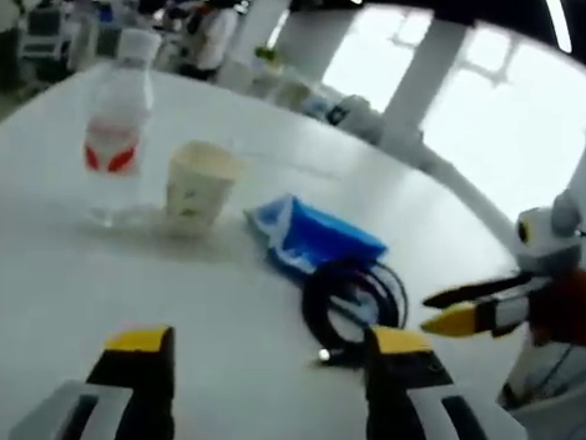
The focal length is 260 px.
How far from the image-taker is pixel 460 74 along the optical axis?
2.167 m

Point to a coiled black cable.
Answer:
(350, 302)

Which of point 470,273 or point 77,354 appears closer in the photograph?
point 77,354

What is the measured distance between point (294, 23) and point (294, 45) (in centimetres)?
78.6

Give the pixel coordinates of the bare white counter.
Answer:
[8, 289]

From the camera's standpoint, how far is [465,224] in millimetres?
1083

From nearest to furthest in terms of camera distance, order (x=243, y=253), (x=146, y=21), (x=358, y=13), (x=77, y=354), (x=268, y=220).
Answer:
(x=77, y=354) → (x=243, y=253) → (x=268, y=220) → (x=146, y=21) → (x=358, y=13)

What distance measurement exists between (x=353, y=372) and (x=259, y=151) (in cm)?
43.3

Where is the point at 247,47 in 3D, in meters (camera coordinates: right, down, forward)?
(-0.806, -3.353, 4.328)

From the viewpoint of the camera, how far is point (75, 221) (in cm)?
18.4

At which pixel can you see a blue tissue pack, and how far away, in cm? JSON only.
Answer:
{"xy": [313, 233], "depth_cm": 28.9}

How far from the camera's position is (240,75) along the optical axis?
2.570 metres

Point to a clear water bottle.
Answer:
(120, 133)

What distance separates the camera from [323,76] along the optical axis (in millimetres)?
4191

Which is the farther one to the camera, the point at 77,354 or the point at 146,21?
the point at 146,21

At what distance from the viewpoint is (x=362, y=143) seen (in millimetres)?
1283

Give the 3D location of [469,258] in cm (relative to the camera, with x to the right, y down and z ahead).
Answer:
(55.4, 11.8, 68.9)

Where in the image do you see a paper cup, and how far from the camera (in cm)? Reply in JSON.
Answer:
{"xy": [200, 186], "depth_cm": 20.7}

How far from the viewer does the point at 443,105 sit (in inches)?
94.04

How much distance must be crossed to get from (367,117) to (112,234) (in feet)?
8.243

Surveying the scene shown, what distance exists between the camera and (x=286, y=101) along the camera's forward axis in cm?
307.4

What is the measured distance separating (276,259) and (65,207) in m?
0.226
